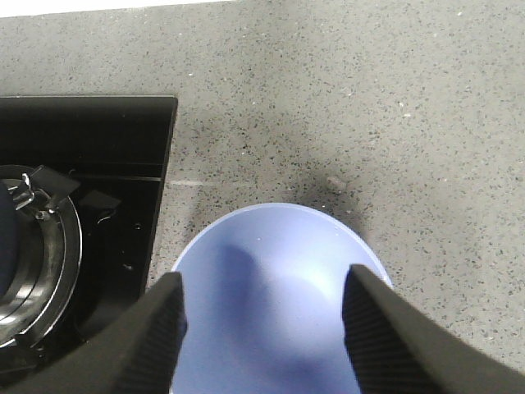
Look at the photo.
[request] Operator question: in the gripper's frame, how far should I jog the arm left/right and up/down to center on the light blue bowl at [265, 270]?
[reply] 0.1 centimetres right / 9.6 centimetres down
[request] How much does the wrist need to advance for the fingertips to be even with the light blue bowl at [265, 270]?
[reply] 16.8 centimetres
